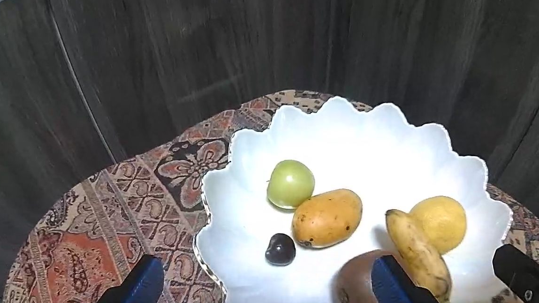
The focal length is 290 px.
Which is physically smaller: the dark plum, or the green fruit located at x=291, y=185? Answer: the dark plum
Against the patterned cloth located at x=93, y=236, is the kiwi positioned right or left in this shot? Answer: right
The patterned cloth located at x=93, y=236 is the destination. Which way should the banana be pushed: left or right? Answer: left
